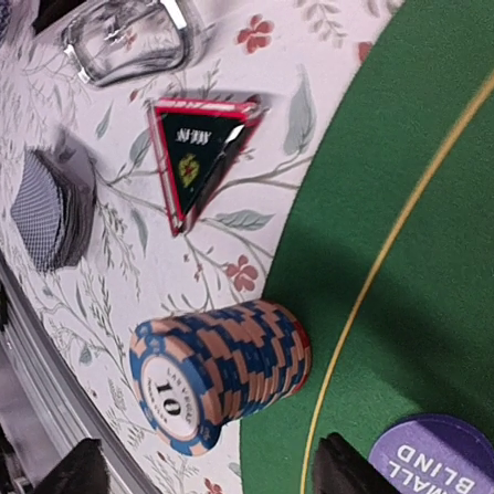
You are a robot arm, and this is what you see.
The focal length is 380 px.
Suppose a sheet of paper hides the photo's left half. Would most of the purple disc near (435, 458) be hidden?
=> no
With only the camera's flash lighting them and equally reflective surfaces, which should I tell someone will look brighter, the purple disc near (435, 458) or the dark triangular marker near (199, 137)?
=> the purple disc
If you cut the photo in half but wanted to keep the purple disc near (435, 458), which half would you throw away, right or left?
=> left
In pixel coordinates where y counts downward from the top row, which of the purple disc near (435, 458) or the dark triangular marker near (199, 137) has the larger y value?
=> the purple disc
